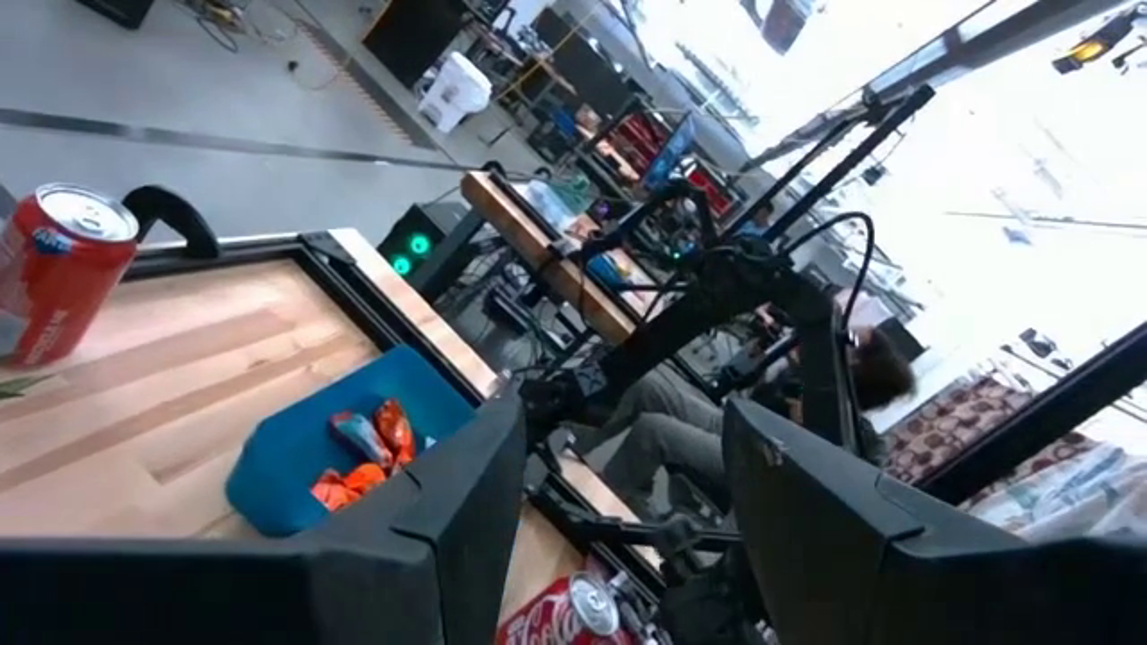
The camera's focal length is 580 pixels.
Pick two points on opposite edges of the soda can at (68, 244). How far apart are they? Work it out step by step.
True size ≈ 12.0 cm
Edges: (68, 185), (68, 352)
Apparent size = 352 − 185 = 167 px
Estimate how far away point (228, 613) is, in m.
0.035
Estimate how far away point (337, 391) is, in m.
0.553
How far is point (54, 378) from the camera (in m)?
0.414
